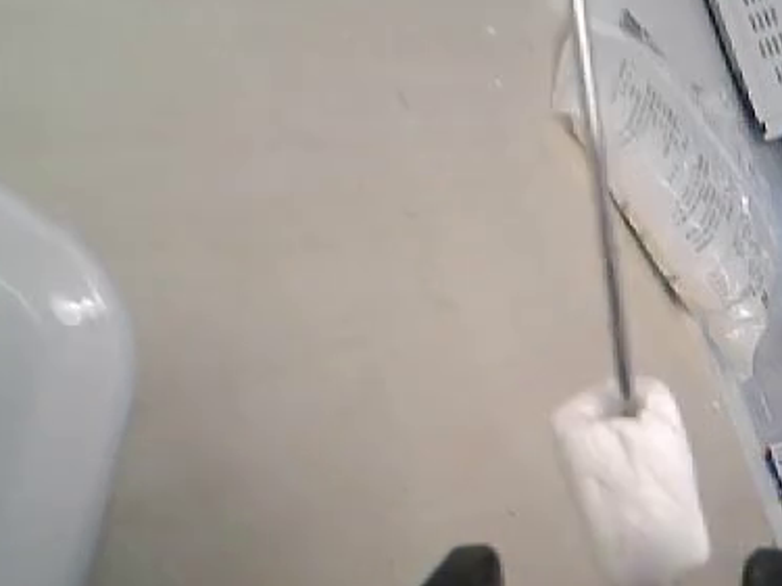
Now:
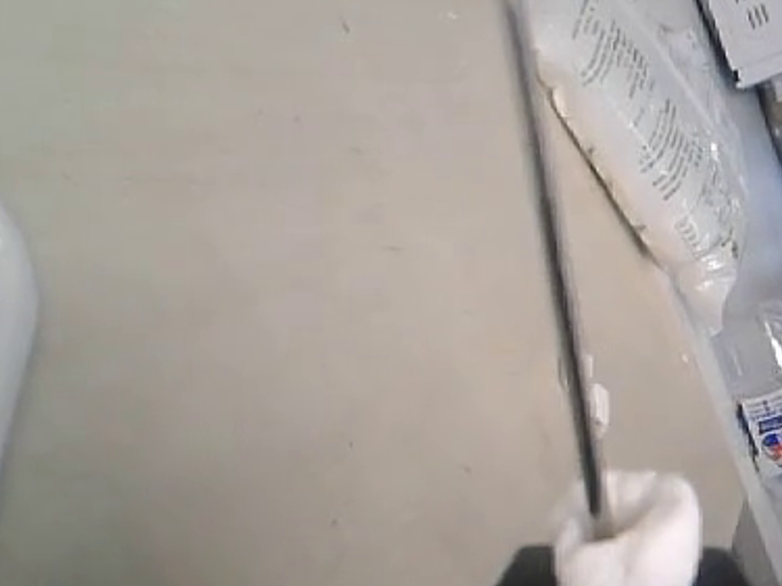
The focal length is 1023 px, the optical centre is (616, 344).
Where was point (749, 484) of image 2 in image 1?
[779, 528]
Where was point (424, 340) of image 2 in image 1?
[476, 390]
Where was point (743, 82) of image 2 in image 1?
[770, 134]
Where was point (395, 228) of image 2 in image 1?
[449, 284]
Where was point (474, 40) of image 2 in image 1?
[519, 104]
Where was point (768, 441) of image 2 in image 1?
out of view
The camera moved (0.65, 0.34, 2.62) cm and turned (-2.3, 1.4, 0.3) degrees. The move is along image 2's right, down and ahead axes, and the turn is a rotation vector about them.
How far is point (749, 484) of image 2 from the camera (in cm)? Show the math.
In image 1: (779, 528)
Lens distortion: small
With the camera's turn undone = (779, 528) rotated by (2.3, -1.4, -0.3) degrees = (753, 485)
Parallax in x = 753 − 749 = 4 px, too small to triangulate
Estimated depth ≈ 82.2 cm
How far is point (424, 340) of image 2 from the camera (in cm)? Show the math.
In image 1: (476, 390)
Lens distortion: small
With the camera's turn undone = (476, 390) rotated by (2.3, -1.4, -0.3) degrees = (451, 350)
Parallax in x = 451 − 424 = 27 px
Pixels from centre = 451 − 616 = -165 px
Depth = (focal length × move right − pixels from centre × move ahead) ÷ parallax = (1023 × 0.65 − (-165) × 2.62) ÷ 27 = (664.95 − (-432.3)) ÷ 27 = 1097.25 ÷ 27 = 40.6 cm
